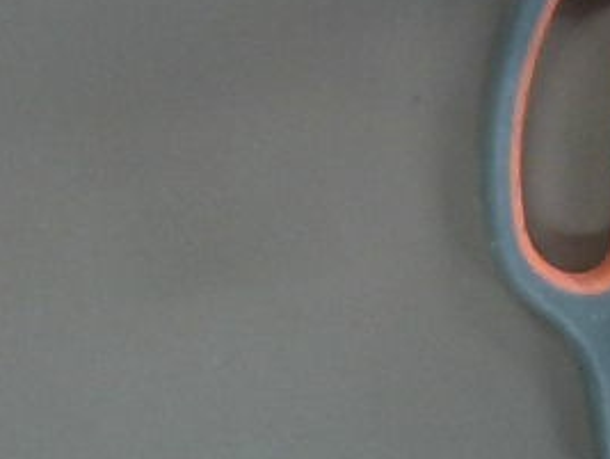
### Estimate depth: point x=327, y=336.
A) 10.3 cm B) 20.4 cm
B

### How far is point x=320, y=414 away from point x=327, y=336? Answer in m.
0.015 m

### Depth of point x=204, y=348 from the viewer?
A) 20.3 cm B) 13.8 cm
A

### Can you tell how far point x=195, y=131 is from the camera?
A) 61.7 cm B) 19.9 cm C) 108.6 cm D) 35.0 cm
B

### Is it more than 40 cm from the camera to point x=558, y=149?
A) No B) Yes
A

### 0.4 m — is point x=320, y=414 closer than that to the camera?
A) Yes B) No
A

